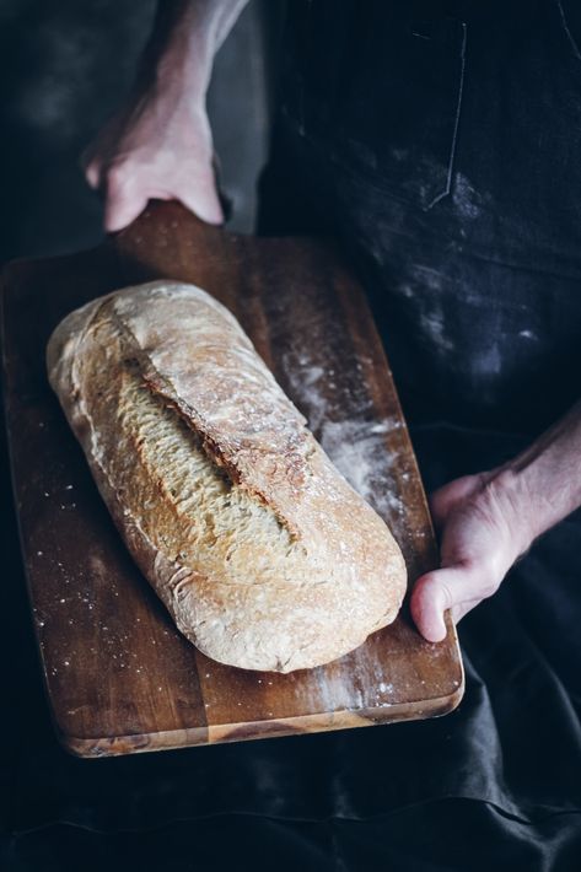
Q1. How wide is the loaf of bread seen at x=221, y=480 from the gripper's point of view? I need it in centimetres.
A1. Something like 14.4 centimetres.

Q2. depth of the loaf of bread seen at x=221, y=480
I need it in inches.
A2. Roughly 37.5 inches from the viewpoint.

